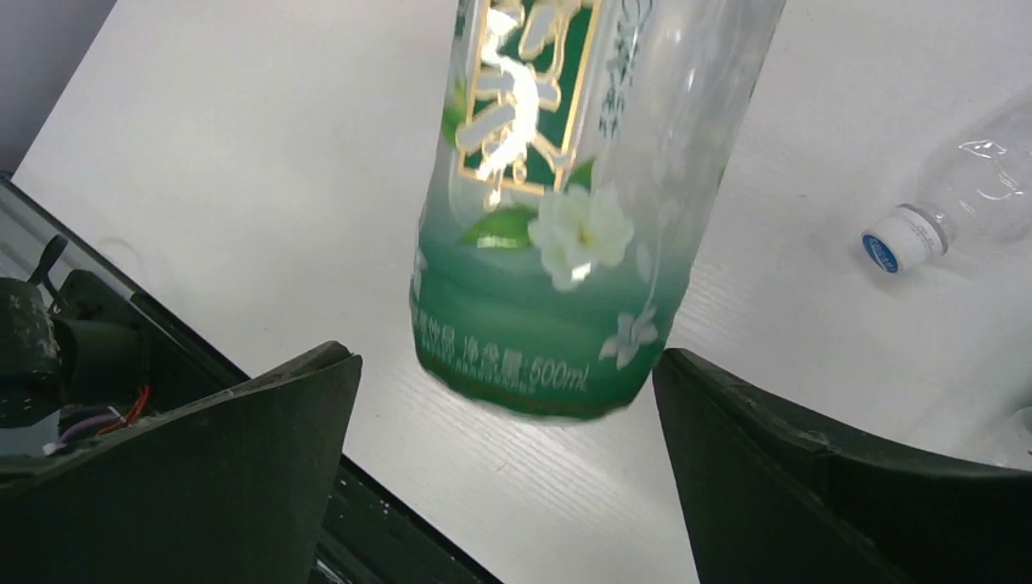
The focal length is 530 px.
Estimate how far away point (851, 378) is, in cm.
29.7
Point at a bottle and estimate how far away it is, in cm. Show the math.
Position in the image: (969, 213)
Edge pixels: (938, 156), (988, 255)
Apparent size = sqrt((988 - 938)^2 + (255 - 156)^2) = 111 px
Physical size: about 6.2 cm
Distance from the camera = focal length * physical size / apparent size = 530 * 6.2 / 111 = 29.6 cm
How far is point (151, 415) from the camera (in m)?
0.414
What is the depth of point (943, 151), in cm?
30.0
